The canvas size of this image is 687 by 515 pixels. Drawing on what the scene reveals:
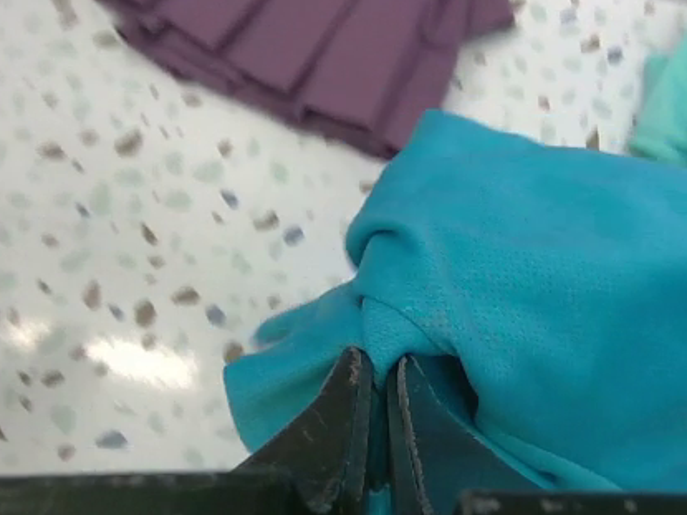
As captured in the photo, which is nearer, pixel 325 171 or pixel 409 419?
pixel 409 419

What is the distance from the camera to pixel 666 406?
0.139 meters

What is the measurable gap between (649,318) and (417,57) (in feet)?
1.303

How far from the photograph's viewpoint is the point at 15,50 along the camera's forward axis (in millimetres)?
547

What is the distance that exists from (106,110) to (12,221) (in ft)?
0.365

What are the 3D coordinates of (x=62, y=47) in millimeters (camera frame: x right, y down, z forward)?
(-228, -170, 549)

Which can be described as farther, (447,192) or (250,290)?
(250,290)

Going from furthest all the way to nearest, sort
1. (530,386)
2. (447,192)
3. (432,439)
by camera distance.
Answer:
(447,192)
(530,386)
(432,439)

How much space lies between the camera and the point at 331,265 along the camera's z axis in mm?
481

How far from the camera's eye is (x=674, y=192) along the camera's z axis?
14.1cm

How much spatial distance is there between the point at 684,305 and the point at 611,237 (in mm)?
20

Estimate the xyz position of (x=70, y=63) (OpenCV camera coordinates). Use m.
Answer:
(-0.219, -0.155, 0.543)

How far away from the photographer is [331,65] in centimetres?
48.9

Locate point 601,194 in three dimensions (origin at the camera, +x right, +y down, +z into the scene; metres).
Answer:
(0.058, -0.014, 0.143)

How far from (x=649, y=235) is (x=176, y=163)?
1.411ft

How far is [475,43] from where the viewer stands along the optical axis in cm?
55.0

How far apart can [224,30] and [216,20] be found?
0.039 feet

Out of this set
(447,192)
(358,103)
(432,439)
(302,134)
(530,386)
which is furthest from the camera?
(302,134)

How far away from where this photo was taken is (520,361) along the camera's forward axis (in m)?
0.129

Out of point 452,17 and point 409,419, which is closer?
point 409,419

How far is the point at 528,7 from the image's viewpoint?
564 mm

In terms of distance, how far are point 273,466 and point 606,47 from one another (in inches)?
22.14

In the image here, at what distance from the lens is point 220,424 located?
0.441 m
